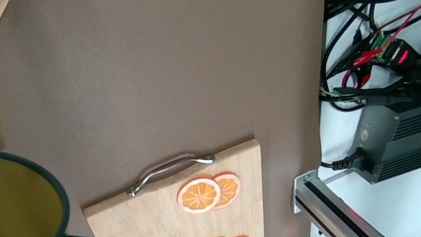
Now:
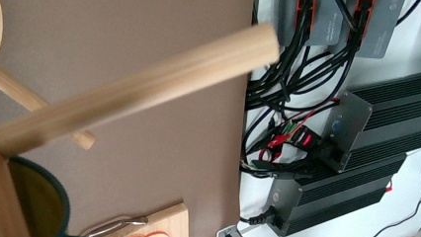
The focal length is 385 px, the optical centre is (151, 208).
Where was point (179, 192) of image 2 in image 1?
[249, 125]
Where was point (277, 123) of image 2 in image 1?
[364, 36]
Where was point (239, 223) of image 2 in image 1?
[321, 168]
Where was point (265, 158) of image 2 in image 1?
[350, 85]
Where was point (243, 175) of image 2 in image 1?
[324, 107]
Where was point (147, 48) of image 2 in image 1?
out of view
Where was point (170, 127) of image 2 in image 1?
[236, 40]
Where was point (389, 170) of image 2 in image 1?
out of view
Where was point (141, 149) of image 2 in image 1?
[204, 68]
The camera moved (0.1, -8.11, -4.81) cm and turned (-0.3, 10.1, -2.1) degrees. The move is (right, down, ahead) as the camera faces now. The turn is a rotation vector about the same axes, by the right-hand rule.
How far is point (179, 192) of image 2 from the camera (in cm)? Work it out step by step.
In image 1: (249, 125)
Lens distortion: small
With the camera's turn undone = (249, 125) rotated by (0.3, -10.1, 2.1) degrees = (182, 128)
Parallax in y = 128 - 192 = -64 px
Pixels from centre = 128 - 208 = -80 px
Depth = (focal length × move down - pixels from centre × move ahead) / parallax = (385 × (-8.11) - (-80) × (-4.81)) / (-64) = (-3122.35 - 384.8) / (-64) = -3507.15 / (-64) = 54.8 cm
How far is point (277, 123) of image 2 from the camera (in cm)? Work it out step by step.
In image 1: (364, 36)
Lens distortion: small
With the camera's turn undone = (364, 36) rotated by (0.3, -10.1, 2.1) degrees = (288, 53)
Parallax in y = 53 - 123 = -70 px
Pixels from centre = 53 - 208 = -155 px
Depth = (focal length × move down - pixels from centre × move ahead) / parallax = (385 × (-8.11) - (-155) × (-4.81)) / (-70) = (-3122.35 - 745.55) / (-70) = -3867.9 / (-70) = 55.3 cm
